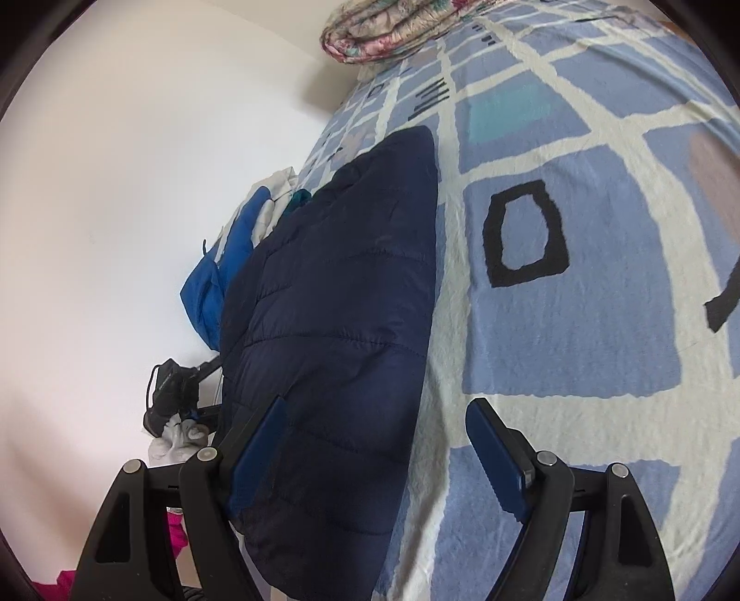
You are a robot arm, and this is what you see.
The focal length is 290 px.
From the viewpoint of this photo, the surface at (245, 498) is 6.6 centimetres away.
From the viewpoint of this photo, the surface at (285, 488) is 15.3 centimetres away.
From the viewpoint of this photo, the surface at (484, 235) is 19.1 centimetres away.
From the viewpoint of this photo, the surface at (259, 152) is 73.6 centimetres away.
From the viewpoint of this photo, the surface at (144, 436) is 42.5 centimetres away.
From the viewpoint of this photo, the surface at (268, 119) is 76.8 centimetres away.
